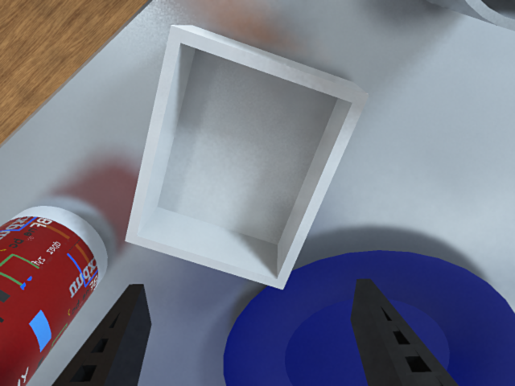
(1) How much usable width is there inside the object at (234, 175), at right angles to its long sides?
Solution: 7.9 centimetres.
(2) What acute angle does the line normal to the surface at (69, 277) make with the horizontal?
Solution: 0°.
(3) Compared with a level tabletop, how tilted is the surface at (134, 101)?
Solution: 0°.
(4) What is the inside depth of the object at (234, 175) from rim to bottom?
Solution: 3.6 centimetres.
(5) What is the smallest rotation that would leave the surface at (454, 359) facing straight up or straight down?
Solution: 21°.
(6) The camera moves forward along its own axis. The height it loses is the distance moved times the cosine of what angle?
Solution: 24°.
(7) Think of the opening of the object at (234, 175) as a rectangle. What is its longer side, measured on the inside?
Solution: 10.1 centimetres.
